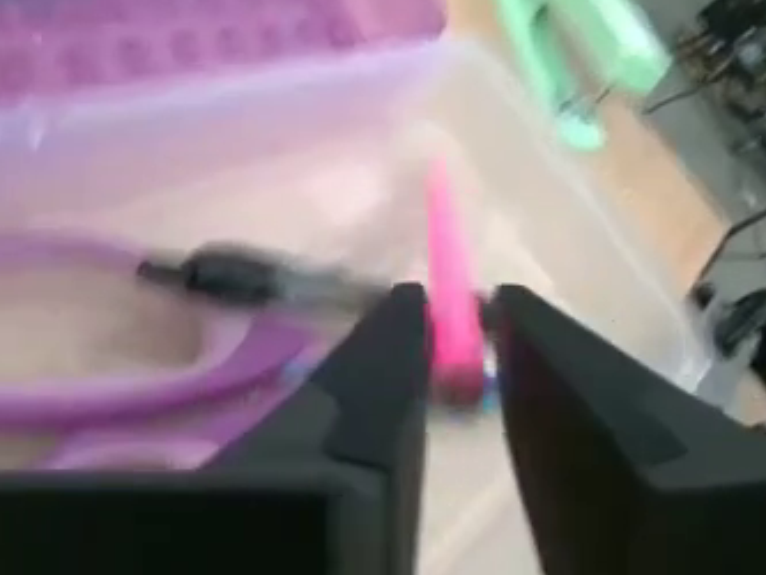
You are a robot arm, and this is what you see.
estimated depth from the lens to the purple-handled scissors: 0.150 m
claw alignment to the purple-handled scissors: 0.046 m to the left; 0.034 m down
